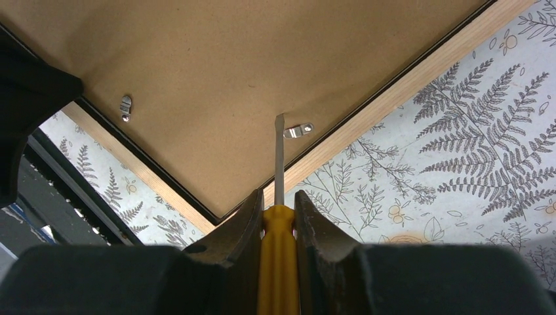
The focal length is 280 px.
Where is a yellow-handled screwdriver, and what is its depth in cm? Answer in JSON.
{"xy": [278, 285], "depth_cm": 9.6}
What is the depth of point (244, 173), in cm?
23.7
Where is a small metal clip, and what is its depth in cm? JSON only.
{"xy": [126, 100], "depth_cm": 22.2}
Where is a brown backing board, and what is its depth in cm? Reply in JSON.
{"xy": [219, 63], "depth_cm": 20.2}
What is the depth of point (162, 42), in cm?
20.1
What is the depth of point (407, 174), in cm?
23.0
